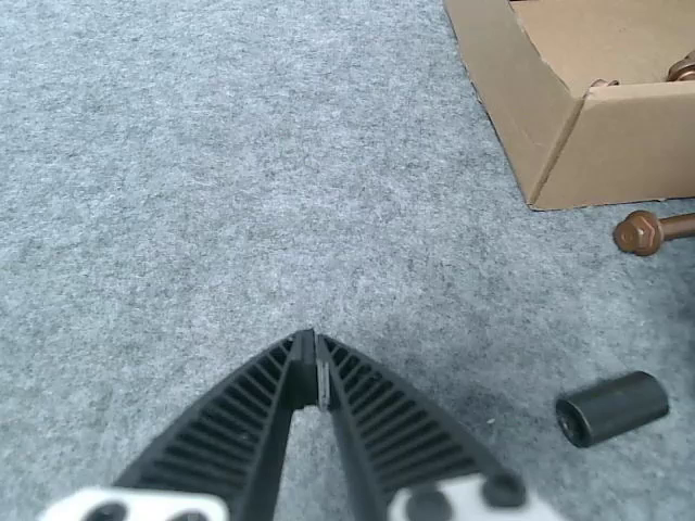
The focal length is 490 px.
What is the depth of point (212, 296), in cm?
21.3
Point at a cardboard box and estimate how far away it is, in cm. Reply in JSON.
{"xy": [565, 109], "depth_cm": 19.8}
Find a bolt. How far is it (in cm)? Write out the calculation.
Pixel: (652, 230)
Edges: (653, 214), (653, 253)
Apparent span = 253 - 214 = 39 px
True span ≈ 1.7 cm
Distance from the camera = focal length × true span / apparent span = 490 × 1.7 / 39 = 21.4 cm
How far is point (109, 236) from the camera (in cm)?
23.0
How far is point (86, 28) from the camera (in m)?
0.32
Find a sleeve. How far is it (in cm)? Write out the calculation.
Pixel: (614, 407)
Edges: (560, 426), (664, 387)
Apparent span = √((664 - 560)² + (426 - 387)²) = 111 px
True span ≈ 3.8 cm
Distance from the camera = focal length × true span / apparent span = 490 × 3.8 / 111 = 16.8 cm
